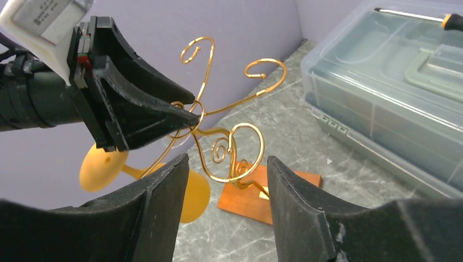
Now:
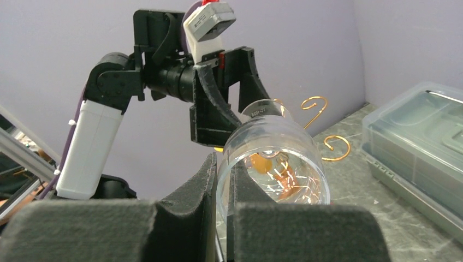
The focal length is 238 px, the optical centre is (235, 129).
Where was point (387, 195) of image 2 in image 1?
[341, 150]
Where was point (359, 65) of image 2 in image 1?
out of view
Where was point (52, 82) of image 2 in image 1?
out of view
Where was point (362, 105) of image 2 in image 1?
[299, 42]
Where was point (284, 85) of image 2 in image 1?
[198, 32]
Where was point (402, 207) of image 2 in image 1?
[358, 161]
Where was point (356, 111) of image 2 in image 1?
[294, 51]
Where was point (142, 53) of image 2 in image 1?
moved
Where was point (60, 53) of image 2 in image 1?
out of view
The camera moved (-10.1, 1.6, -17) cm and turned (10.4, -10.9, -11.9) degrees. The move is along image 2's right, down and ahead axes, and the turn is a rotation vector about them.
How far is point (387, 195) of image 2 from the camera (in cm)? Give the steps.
Same point in image 1: (341, 150)
Lens distortion: small
With the camera's turn undone = (341, 150) rotated by (-10.4, 10.9, 11.9) degrees = (394, 230)
Shift in y = 230 - 195 = 35 px
Pixels from centre = 230 - 129 = 101 px
Depth = (focal length * move down - pixels from centre * move ahead) / shift = (238 * 1.6 - 101 * (-17)) / 35 = (380.8 - (-1717)) / 35 = 2097.8 / 35 = 59.9 cm
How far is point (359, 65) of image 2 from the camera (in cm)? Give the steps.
Same point in image 1: out of view, so can't triangulate
Estimated depth ~ 83.3 cm
